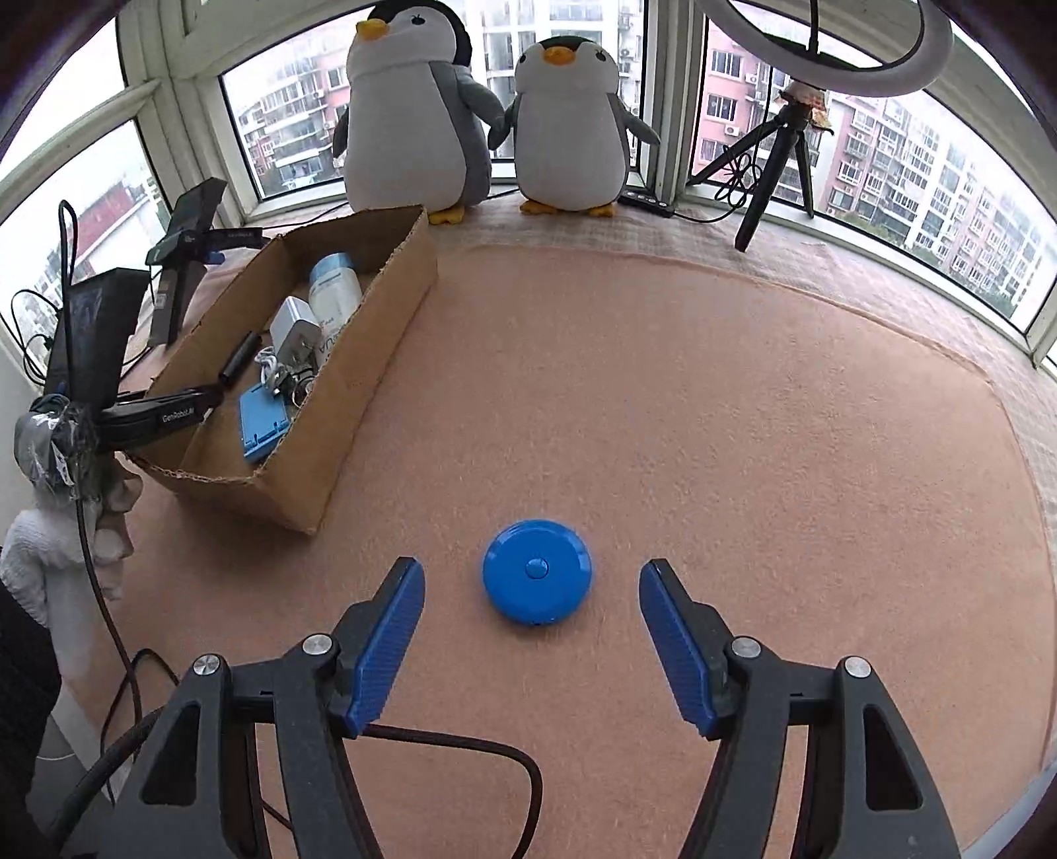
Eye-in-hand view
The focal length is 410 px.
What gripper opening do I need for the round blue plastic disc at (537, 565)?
About 4.9 cm.
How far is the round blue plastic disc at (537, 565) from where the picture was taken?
About 18.1 cm.
